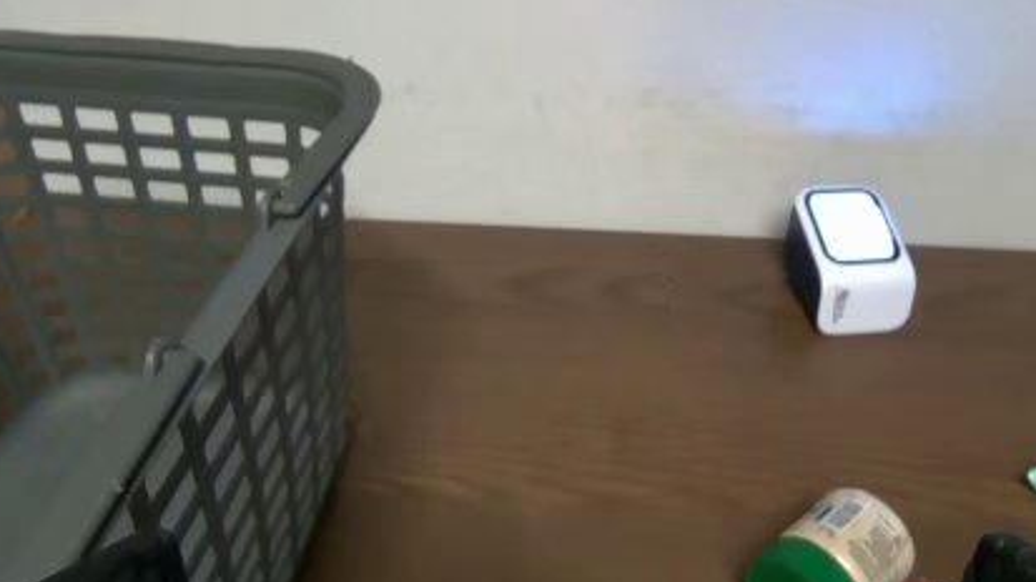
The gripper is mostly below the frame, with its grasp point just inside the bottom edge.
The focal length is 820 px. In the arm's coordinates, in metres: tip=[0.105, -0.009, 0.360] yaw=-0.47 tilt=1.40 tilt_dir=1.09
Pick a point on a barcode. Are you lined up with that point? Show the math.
Barcode: pixel (839, 515)
Spot straight below the gripper: below the picture
Gap right in the picture ≈ 0.178 m
Gap up in the picture ≈ 0.257 m
Picture right, in the arm's axes = (cos(yaw), sin(yaw)) = (cos(-0.47), sin(-0.47)) = (0.892, -0.453)
Picture up, in the arm's axes = (-sin(yaw), cos(yaw)) = (0.453, 0.892)
Move = gap right × picture right + gap up × picture up = 0.178 × (0.892, -0.453) + 0.257 × (0.453, 0.892) = (0.275, 0.149) m
Target = tip + move = (0.105, -0.009) + (0.275, 0.149) = (0.380, 0.140) m
Length of the move = √(0.275² + 0.149²) = 0.313 m
Lined up (within 0.02 m)? 0.313 ≥ 0.02, so no
